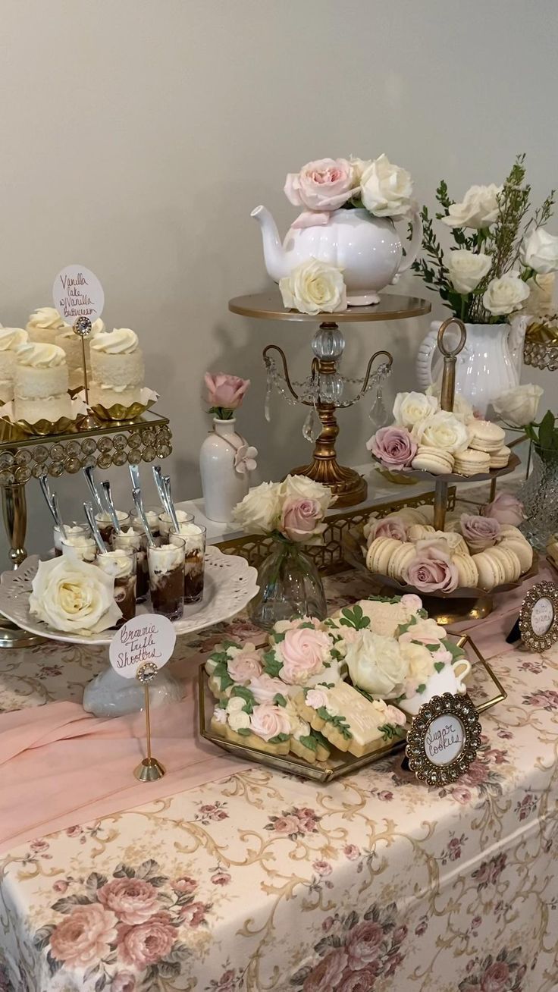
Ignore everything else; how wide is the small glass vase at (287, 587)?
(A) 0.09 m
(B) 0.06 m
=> (A)
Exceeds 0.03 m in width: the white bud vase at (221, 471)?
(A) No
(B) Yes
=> (B)
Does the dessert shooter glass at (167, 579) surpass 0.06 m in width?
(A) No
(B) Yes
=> (A)
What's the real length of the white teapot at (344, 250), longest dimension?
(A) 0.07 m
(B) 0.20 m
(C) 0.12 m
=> (B)
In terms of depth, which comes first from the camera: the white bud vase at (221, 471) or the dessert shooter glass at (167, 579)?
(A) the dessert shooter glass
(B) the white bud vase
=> (A)
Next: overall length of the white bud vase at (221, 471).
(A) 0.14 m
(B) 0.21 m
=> (A)
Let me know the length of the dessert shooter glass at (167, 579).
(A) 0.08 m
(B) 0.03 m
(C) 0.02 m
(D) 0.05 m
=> (A)
